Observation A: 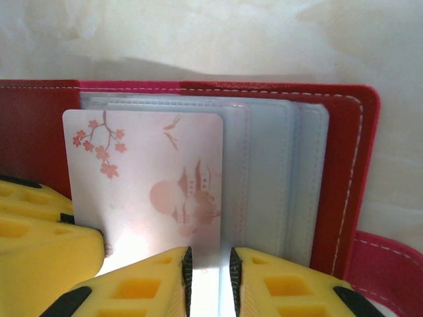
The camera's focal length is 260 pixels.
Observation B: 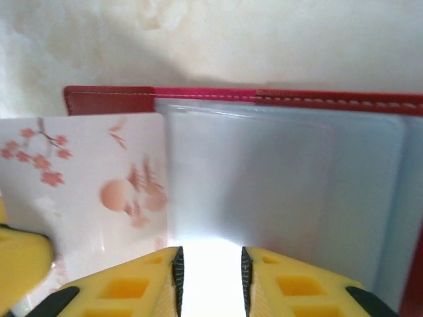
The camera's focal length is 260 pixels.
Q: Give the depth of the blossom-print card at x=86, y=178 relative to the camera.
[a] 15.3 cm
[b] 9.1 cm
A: [b] 9.1 cm
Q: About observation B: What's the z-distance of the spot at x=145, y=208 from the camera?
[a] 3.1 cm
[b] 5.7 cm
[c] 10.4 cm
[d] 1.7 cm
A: [c] 10.4 cm
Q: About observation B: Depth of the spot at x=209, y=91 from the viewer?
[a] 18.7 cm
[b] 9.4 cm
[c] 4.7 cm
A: [b] 9.4 cm
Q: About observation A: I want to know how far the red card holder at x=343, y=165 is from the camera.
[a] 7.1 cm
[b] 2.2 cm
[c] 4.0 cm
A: [a] 7.1 cm
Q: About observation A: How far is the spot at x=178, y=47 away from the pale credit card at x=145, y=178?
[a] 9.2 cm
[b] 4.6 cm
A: [b] 4.6 cm
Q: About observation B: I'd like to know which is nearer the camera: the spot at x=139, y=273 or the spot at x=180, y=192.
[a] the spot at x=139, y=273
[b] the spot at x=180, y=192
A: [a] the spot at x=139, y=273
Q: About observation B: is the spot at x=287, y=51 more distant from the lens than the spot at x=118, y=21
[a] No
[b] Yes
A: [a] No
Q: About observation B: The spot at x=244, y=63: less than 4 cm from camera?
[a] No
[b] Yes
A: [a] No
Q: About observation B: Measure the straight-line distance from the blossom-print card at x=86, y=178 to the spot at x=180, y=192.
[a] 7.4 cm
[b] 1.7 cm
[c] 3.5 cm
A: [c] 3.5 cm
